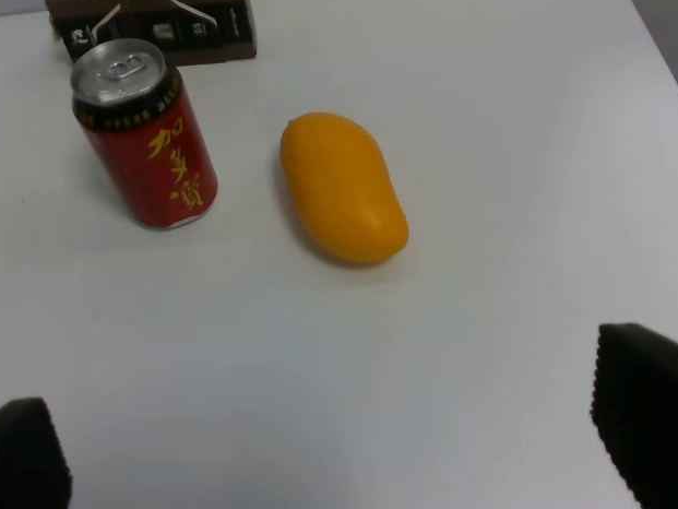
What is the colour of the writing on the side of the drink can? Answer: The writing on the side of the can is yellow.
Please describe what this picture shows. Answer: The picture shows a white surface holding a red drink can, a smooth orange-yellow object resembling a mango, and a partly visible dark box, with black gripper parts at the lower left and right edges.
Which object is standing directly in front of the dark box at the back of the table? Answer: The drink can
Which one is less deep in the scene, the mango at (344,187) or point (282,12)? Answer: The mango at (344,187).
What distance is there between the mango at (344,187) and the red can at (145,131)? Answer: Roughly 0.119 m.
